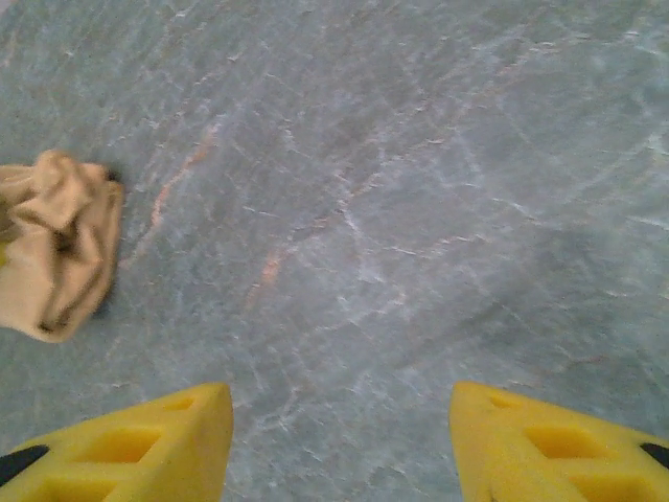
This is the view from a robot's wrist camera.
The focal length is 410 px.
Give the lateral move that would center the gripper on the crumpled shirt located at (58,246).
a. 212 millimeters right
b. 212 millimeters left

b

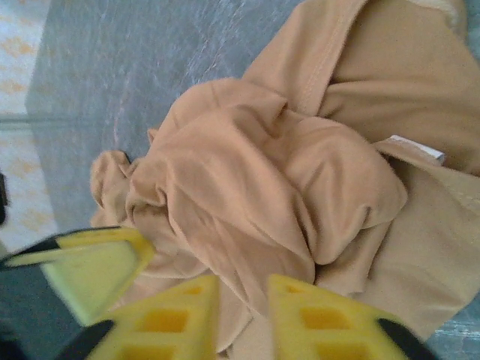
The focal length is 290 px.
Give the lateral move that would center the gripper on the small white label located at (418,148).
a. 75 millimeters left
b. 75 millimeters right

b

